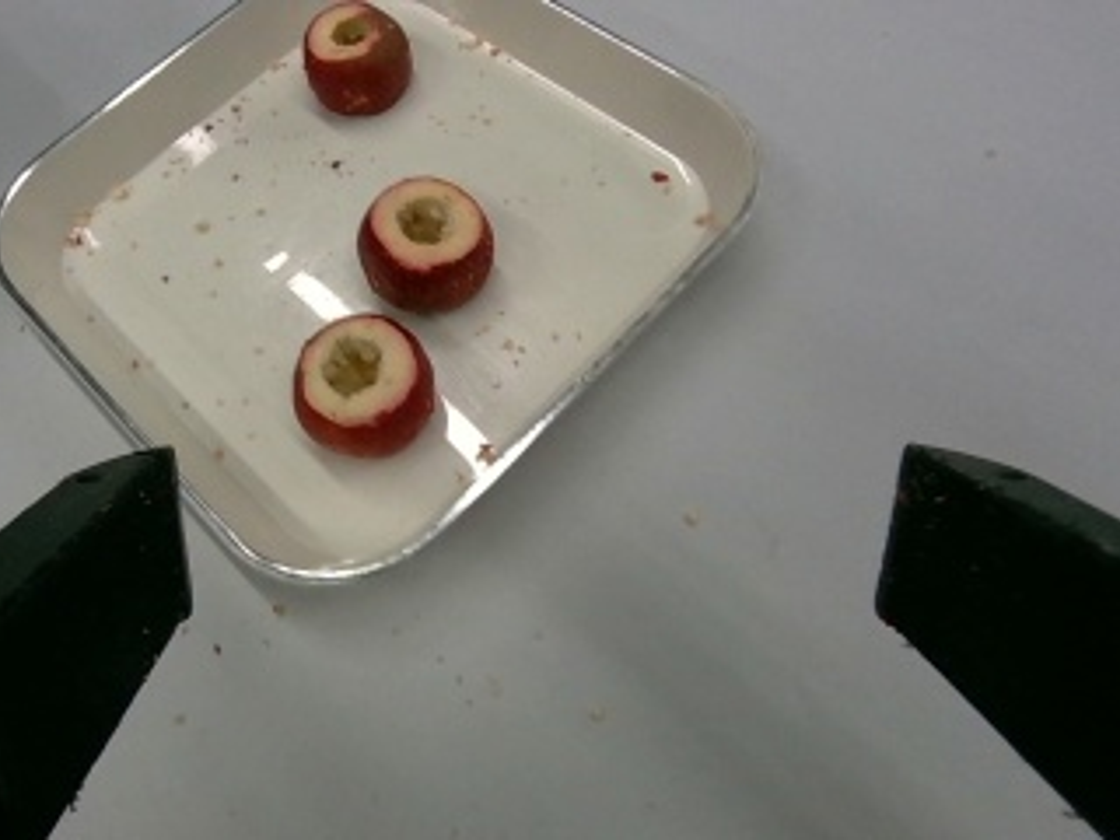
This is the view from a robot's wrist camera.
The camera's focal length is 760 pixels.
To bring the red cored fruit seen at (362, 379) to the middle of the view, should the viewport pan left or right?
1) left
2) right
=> 1
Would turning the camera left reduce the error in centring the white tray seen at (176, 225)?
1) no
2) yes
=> 2
